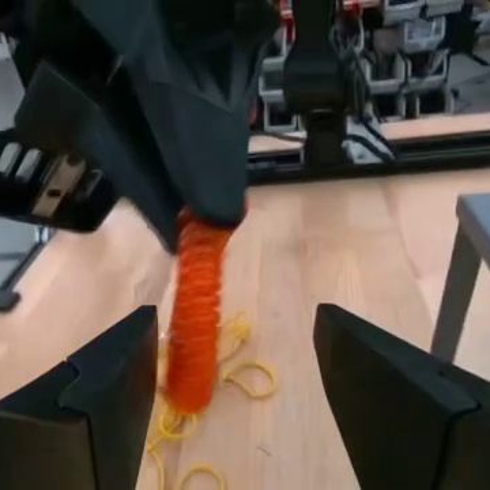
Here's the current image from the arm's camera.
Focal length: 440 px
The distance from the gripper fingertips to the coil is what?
0.012m
